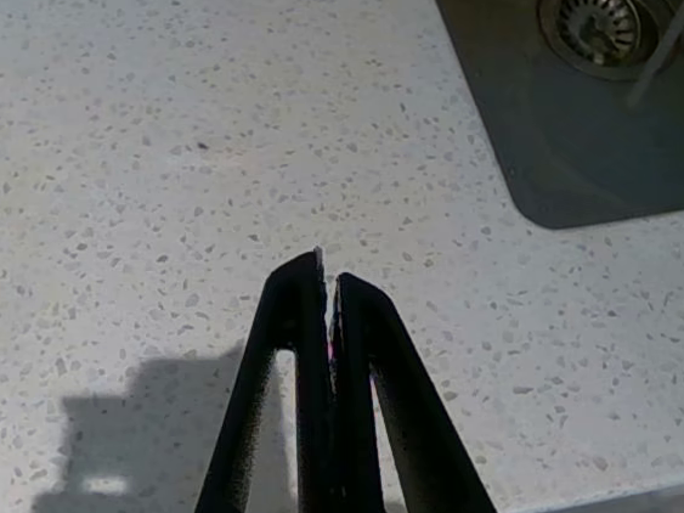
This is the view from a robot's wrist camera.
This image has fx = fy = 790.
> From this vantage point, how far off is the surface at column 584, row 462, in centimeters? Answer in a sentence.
The distance from the camera to the surface at column 584, row 462 is 27.7 centimetres.
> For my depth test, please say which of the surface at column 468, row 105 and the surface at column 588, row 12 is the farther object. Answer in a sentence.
Between the surface at column 468, row 105 and the surface at column 588, row 12, the one lying at greater depth is the surface at column 588, row 12.
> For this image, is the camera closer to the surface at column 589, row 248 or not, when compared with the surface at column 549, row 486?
no
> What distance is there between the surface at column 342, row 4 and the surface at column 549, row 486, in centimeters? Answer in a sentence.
The distance separating the surface at column 342, row 4 and the surface at column 549, row 486 is roughly 22.3 centimetres.
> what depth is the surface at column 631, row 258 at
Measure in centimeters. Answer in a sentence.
The surface at column 631, row 258 lies at roughly 32.0 centimetres from the camera.
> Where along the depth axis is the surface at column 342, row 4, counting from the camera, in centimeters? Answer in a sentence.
As far as I can tell, the surface at column 342, row 4 is 36.6 centimetres from the camera.
